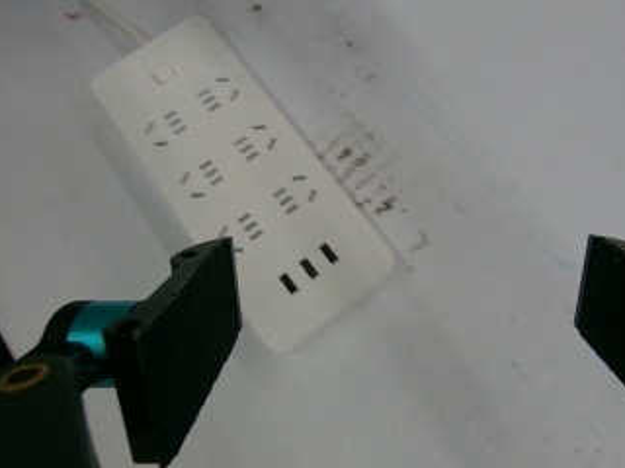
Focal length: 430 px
I'm curious how wide the power strip is.
a) 419 mm
b) 143 mm
c) 245 mm
d) 84 mm
-> d)
Could you estimate how far the white mat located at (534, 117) is from the camera?
a) 1162 mm
b) 290 mm
c) 581 mm
-> b)
